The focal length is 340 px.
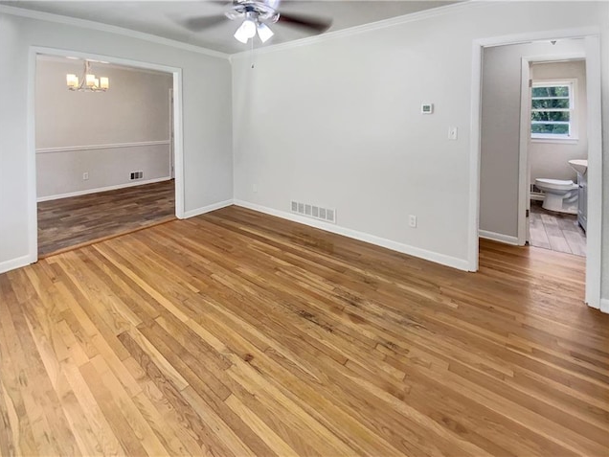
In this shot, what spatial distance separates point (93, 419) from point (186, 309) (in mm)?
1033

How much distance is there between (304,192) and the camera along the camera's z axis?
15.6ft

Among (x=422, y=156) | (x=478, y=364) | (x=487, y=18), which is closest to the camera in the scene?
(x=478, y=364)

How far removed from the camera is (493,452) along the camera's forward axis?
1.46 metres

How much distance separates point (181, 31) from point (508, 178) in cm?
429

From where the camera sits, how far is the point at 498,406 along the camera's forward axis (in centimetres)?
171

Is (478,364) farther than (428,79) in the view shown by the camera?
No

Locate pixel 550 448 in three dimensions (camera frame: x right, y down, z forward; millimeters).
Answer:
(1080, 968, 1479)

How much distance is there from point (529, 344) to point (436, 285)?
92 cm

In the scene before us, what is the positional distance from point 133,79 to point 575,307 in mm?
8043

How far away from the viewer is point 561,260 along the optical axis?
11.6 feet

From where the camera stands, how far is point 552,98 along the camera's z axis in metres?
6.02

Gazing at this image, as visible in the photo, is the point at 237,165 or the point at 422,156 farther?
the point at 237,165

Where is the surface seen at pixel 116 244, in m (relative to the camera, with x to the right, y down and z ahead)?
(-2.23, 0.19, 3.97)

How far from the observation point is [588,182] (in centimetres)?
260

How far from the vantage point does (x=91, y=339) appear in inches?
87.6

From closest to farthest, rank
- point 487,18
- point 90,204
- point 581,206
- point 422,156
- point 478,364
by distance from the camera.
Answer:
point 478,364 → point 487,18 → point 422,156 → point 581,206 → point 90,204

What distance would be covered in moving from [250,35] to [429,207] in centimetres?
235

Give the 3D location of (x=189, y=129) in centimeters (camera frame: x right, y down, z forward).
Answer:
(-170, -145, 494)

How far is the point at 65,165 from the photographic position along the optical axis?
613 cm

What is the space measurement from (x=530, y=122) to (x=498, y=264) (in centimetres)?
178

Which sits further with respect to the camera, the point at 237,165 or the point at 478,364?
the point at 237,165

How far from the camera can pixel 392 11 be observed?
325cm
